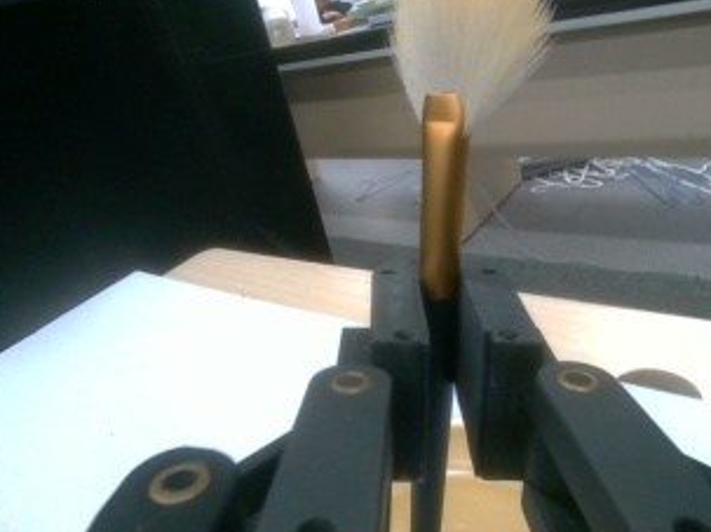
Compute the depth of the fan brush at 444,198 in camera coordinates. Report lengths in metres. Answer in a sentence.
Relative to the camera, the fan brush at 444,198 sits at a depth of 0.094 m.
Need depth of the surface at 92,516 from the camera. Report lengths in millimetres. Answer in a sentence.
The z-distance from the camera to the surface at 92,516 is 302 mm.
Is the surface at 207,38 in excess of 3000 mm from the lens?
No.
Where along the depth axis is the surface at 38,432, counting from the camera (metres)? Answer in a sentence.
Along the camera's viewing axis, the surface at 38,432 is 0.382 m out.
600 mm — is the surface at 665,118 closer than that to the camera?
No.
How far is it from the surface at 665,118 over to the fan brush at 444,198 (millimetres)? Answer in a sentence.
Taking depth into account, the surface at 665,118 and the fan brush at 444,198 are 1451 mm apart.
